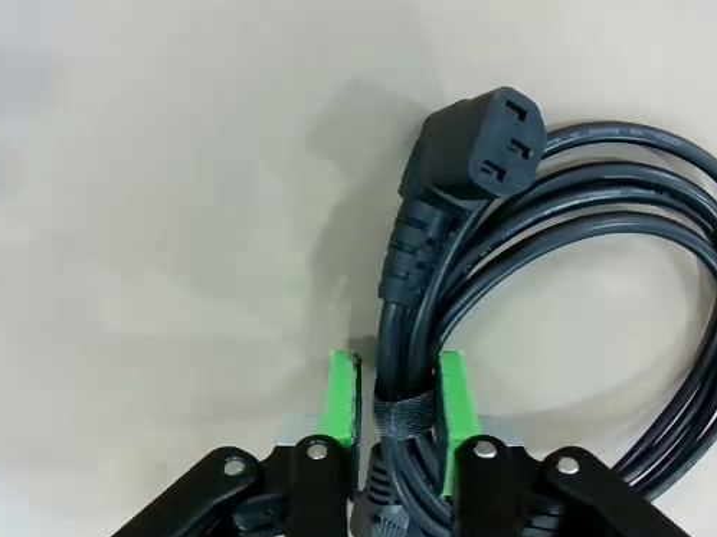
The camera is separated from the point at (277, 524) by 10.0 cm.
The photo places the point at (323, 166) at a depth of 13.8 cm.
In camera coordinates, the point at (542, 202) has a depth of 13.9 cm.
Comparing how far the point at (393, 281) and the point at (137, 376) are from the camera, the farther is the point at (137, 376).
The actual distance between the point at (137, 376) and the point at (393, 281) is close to 9.5 cm.
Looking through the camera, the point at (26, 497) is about 18.3 cm away.
